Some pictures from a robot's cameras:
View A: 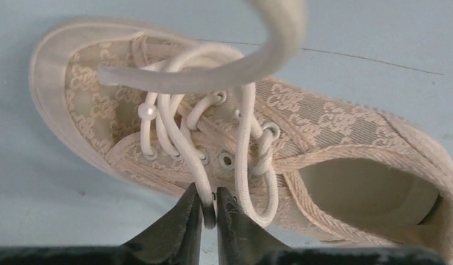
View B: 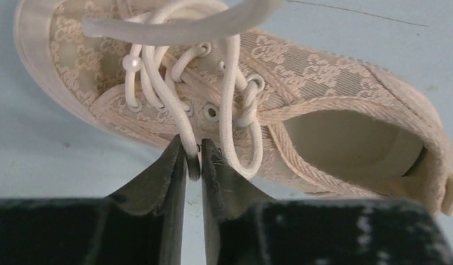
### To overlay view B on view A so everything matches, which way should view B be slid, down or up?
down

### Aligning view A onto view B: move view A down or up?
up

